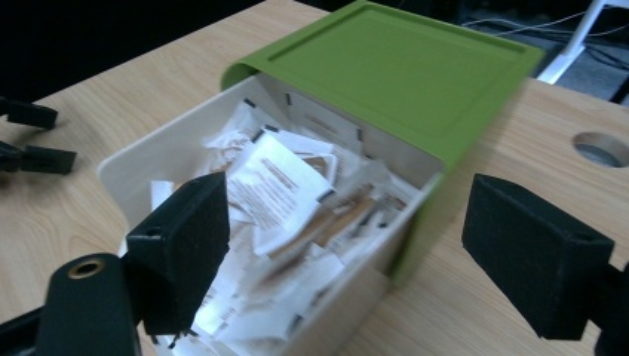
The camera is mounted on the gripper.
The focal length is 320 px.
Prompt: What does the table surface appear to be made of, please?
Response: Light wood or wood-effect laminate.

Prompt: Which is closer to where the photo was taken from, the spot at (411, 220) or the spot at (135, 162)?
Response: spot at (411, 220)

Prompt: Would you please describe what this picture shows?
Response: Black gripper fingers are positioned around an open whitish container with a green top, filled with small packets and sitting on a light wooden table.

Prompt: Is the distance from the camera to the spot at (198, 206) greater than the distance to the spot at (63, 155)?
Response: No

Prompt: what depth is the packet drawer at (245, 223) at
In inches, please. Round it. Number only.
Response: 7

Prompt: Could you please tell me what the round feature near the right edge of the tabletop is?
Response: It is a round hole in the tabletop.

